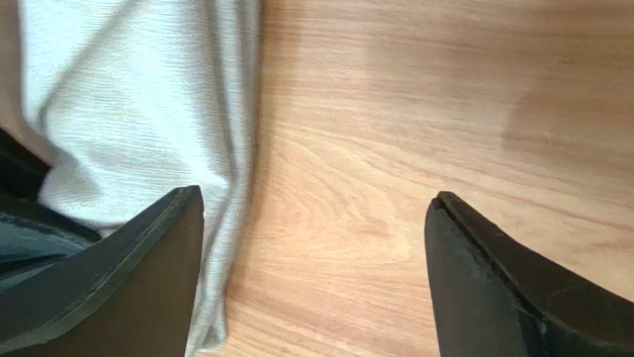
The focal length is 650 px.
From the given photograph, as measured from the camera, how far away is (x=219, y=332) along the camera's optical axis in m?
0.27

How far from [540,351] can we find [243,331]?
0.664ft

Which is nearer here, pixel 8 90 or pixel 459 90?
pixel 459 90

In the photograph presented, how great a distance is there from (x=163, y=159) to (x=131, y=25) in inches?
1.86

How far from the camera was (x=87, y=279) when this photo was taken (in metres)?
0.09

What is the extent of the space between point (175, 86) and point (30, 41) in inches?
2.29

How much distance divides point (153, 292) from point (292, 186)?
103 millimetres

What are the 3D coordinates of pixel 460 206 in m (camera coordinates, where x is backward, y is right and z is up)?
(-0.130, 0.028, -0.005)

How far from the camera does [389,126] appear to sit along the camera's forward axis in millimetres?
177

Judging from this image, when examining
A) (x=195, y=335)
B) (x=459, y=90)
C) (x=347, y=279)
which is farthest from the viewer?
(x=195, y=335)

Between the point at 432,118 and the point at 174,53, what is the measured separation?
77mm

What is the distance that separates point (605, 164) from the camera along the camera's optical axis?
0.488 ft

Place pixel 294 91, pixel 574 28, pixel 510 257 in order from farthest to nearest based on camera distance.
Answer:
pixel 294 91 → pixel 574 28 → pixel 510 257

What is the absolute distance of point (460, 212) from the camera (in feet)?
0.41

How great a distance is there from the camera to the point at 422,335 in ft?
0.68

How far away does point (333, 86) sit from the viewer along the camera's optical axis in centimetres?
18.1

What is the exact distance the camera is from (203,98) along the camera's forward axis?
19.5cm

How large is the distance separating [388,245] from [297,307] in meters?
0.06

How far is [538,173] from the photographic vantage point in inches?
6.27

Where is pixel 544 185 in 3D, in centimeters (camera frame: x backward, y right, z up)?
(-16.0, 5.5, -0.2)

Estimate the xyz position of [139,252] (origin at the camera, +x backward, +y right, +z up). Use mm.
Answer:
(-106, -29, -12)

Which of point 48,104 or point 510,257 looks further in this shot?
point 48,104

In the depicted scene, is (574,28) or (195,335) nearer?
(574,28)
